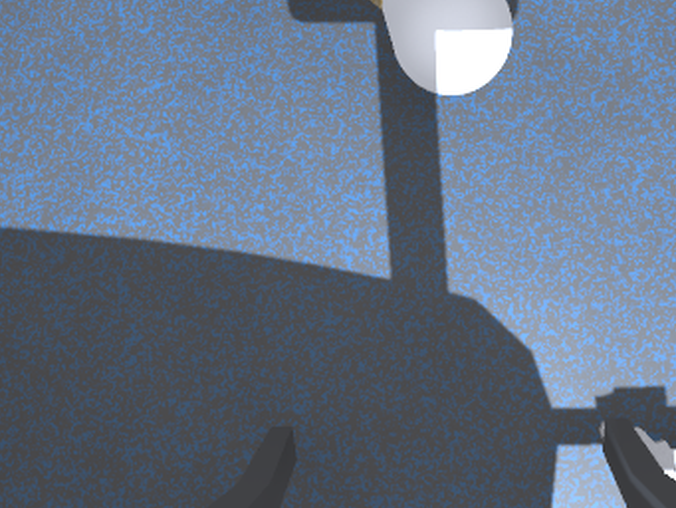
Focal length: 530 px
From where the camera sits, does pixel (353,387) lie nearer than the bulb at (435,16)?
no

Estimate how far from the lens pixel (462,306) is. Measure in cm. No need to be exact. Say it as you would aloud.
sixteen centimetres

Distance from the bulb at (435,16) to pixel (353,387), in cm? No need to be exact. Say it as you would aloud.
eleven centimetres

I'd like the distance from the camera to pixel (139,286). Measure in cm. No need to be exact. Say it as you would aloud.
nineteen centimetres

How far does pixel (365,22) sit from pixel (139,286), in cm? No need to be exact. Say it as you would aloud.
twelve centimetres

